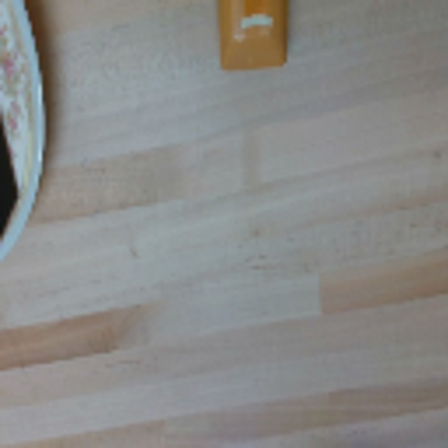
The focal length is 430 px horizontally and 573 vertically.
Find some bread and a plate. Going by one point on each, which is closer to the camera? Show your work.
Bread: at (253, 33), depth ≈ 29.4 cm
Plate: at (15, 141), depth ≈ 33.2 cm
Comparison: 29.4 < 33.2
Answer: bread
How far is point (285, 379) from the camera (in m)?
0.431
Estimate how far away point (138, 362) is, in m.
0.421
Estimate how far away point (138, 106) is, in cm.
33.4
